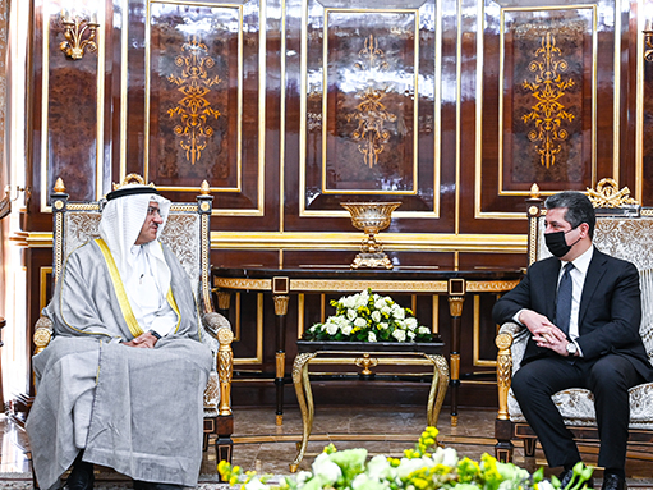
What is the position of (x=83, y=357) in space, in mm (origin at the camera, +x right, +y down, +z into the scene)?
(-910, 422, 3379)

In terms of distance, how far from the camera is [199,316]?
4.05m

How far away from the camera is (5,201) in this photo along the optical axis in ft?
16.0

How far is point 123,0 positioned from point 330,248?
74.4 inches

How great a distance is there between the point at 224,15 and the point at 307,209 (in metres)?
1.26

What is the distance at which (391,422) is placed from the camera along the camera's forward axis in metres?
4.88

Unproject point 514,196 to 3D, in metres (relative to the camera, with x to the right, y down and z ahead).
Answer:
(1.12, -0.29, 5.28)

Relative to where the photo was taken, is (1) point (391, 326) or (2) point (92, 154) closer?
(1) point (391, 326)

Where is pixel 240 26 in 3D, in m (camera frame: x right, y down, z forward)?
(-0.51, -1.31, 5.38)

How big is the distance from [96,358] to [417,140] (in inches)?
104

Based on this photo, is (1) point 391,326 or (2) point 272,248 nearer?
(1) point 391,326

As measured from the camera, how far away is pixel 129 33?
17.4 ft

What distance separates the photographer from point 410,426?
4774mm

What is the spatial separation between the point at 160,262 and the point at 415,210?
6.49 ft

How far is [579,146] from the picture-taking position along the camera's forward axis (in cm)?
522

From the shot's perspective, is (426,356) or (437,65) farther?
(437,65)

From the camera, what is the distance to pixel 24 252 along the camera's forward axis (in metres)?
5.20

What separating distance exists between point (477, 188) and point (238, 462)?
2267 millimetres

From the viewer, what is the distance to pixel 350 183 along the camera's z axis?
5.40m

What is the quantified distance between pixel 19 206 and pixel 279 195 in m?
1.51

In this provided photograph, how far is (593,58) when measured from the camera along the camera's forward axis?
5183 mm
